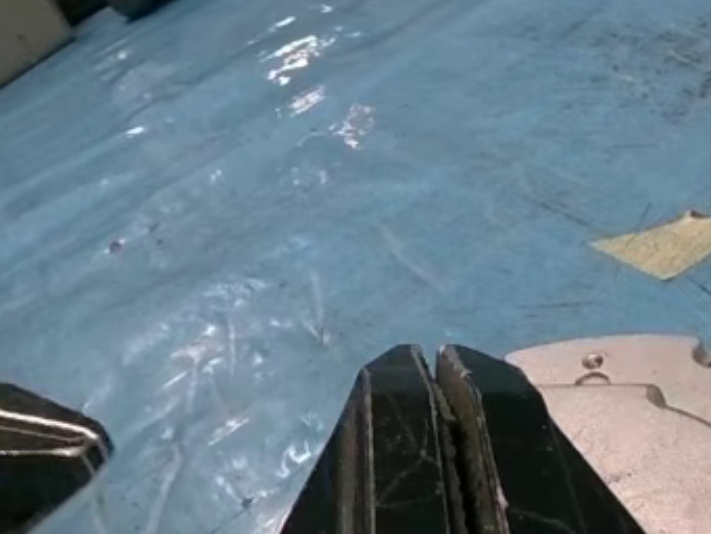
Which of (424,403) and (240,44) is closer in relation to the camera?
(424,403)

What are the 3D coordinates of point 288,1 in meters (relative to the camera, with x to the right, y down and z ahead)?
(-0.043, -0.172, 0.537)

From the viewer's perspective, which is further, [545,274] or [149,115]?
[149,115]

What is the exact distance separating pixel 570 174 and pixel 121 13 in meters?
0.528

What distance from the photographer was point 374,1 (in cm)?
46.4

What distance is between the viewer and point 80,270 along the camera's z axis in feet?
1.072

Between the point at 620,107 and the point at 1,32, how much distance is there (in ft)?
1.869

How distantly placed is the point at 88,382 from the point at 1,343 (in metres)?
0.067

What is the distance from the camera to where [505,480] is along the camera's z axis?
0.069 m

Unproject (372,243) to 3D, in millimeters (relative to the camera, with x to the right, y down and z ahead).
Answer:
(5, -7, 256)

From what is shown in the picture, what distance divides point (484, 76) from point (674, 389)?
0.742ft

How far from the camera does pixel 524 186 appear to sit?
0.248 meters

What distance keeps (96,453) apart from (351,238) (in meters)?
0.153

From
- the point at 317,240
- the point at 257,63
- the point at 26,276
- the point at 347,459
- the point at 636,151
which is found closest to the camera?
the point at 347,459

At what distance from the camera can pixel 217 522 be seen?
183mm

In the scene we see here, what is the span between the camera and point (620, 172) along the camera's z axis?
23.5cm

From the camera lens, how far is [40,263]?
1.138 feet

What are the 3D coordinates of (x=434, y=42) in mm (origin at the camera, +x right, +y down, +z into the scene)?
(36, -101, 374)

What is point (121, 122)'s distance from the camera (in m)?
0.470

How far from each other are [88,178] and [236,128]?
8.6 cm

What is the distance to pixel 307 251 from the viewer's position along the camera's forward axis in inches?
10.47

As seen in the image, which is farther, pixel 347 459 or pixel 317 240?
pixel 317 240

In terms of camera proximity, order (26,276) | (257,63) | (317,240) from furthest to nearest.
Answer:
(257,63) → (26,276) → (317,240)
